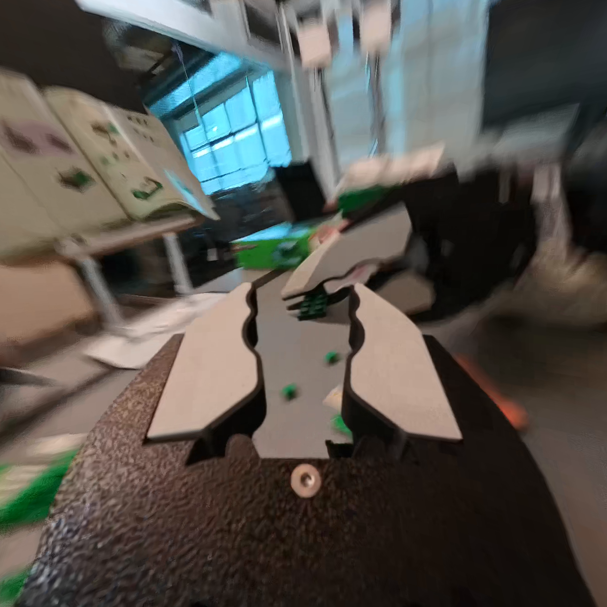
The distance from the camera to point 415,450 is 6 centimetres.
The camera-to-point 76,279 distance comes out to 293 centimetres.
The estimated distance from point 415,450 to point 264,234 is 67 centimetres.
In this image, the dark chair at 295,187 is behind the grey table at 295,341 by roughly 124 centimetres.
